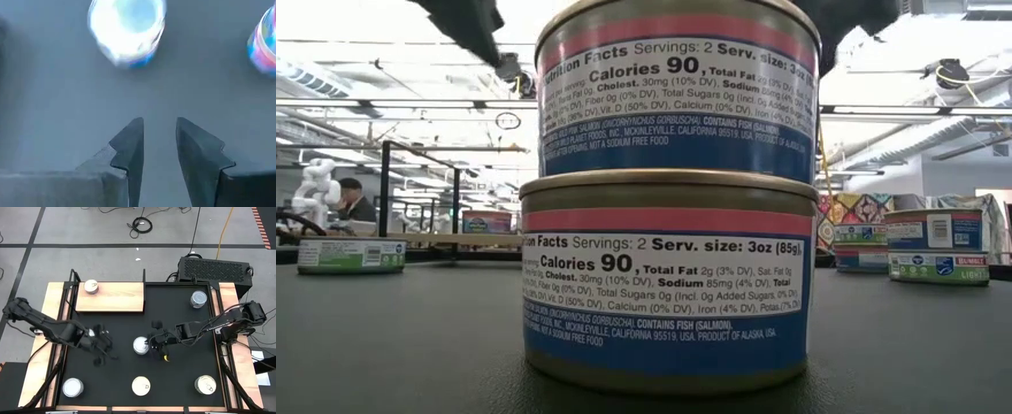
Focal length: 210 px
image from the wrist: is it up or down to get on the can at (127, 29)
Up.
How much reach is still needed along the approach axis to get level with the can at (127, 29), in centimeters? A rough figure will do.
15 centimeters.
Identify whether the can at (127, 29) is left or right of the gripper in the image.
Left.
